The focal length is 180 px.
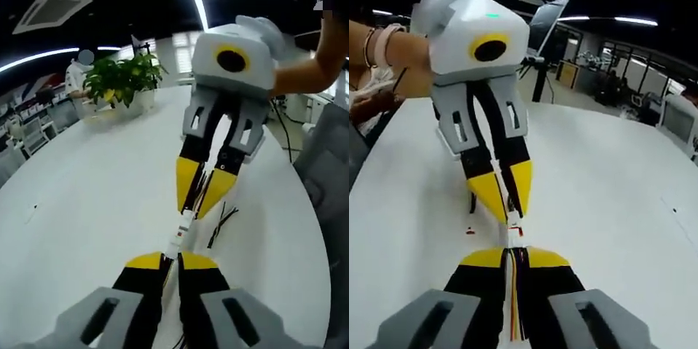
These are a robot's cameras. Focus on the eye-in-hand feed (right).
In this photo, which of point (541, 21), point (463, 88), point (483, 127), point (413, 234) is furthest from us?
point (541, 21)

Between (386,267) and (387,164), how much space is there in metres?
0.174

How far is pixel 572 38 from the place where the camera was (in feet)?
15.074

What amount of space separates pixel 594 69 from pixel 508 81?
5.602m

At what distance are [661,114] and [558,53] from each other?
15.407 ft

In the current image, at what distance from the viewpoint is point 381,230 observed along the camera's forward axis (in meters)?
0.163

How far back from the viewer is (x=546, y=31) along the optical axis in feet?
1.510

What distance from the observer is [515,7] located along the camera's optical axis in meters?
3.960

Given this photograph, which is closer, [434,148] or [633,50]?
[434,148]

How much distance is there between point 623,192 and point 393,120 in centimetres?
52.4

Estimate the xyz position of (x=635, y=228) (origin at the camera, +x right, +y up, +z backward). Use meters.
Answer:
(0.184, -0.090, -0.254)

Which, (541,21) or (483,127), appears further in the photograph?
(541,21)

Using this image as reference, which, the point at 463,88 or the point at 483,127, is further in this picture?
the point at 483,127

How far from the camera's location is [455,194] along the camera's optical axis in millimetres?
236

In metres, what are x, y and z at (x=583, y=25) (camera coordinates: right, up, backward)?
(2.036, 4.739, -4.312)

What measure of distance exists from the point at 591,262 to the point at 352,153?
386 mm

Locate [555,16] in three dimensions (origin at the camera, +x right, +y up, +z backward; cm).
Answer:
(11.4, 50.8, -43.0)

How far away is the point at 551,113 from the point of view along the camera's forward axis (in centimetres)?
54.9

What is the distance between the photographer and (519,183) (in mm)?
159

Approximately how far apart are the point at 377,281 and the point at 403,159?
0.663 ft

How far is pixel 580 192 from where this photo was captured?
0.295 meters

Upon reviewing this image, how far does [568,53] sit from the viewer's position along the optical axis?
15.980 feet

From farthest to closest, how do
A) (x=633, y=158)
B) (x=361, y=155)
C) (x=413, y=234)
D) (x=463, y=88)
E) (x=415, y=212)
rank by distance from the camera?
(x=633, y=158) > (x=361, y=155) > (x=415, y=212) > (x=413, y=234) > (x=463, y=88)
